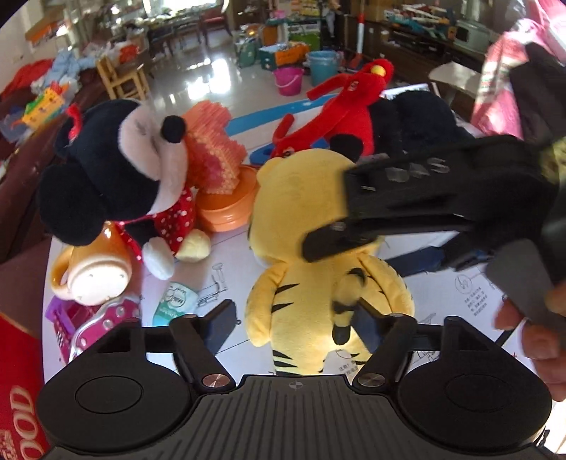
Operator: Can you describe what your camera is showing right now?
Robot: I see a cluttered table covered with a white printed sheet, with plush toys and other small items on it, black gripper parts in front, and a room with more toys behind.
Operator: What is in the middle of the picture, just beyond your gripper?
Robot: A yellow plush toy with black stripes
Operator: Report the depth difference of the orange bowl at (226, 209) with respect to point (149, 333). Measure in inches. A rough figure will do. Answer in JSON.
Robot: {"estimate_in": 7}
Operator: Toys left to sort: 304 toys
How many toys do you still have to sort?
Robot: I still have 304 toys to sort.
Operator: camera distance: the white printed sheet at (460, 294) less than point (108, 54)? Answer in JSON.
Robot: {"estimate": true}
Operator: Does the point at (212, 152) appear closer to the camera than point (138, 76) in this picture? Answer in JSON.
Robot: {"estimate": true}
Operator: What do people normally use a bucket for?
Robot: A bucket is used for holding and carrying water or loose things.
